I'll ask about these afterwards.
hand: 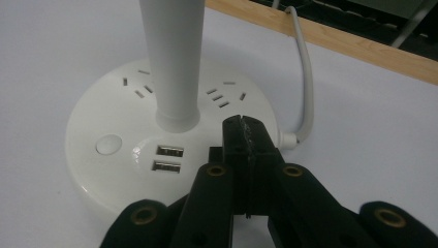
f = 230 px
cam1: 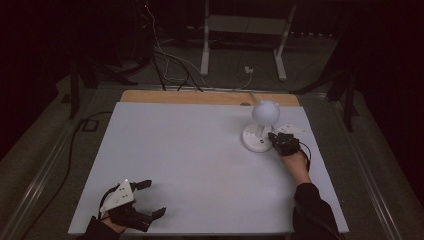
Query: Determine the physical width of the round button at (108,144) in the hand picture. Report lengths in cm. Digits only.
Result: 1.3
